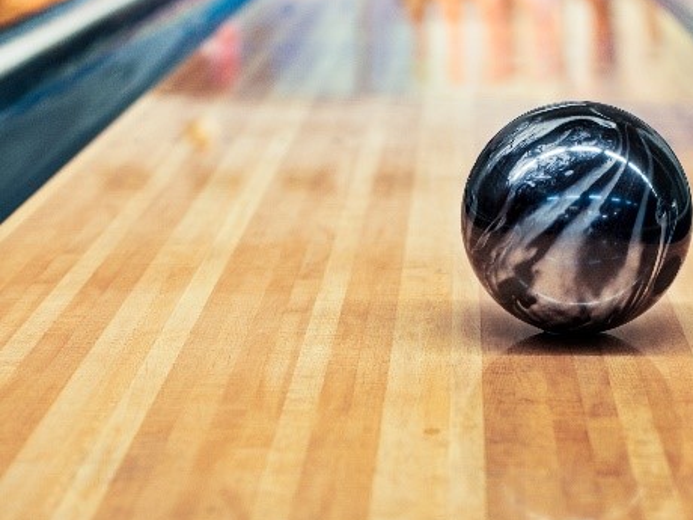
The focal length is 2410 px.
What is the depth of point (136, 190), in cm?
297.2
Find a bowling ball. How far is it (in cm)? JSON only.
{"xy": [576, 217], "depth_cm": 220.6}
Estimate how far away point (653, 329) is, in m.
2.355
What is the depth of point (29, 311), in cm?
241.6
